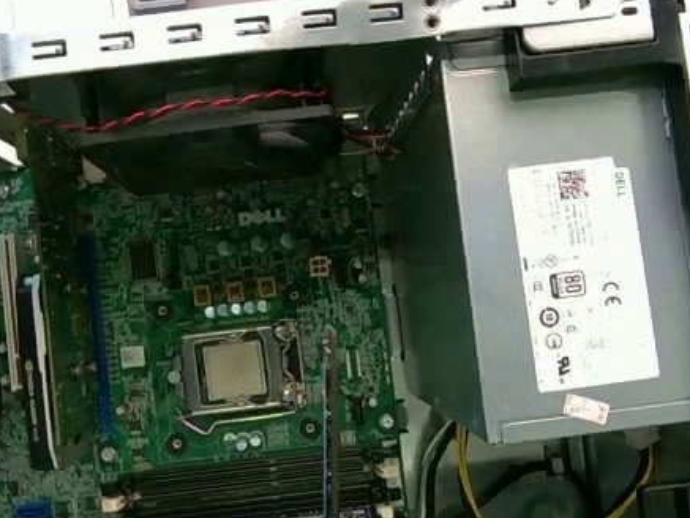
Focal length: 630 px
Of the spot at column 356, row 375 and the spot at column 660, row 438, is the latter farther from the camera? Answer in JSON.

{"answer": false}

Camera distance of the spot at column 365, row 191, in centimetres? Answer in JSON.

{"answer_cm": 36.2}

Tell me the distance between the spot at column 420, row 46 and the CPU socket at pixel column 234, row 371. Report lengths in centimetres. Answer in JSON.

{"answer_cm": 19.9}

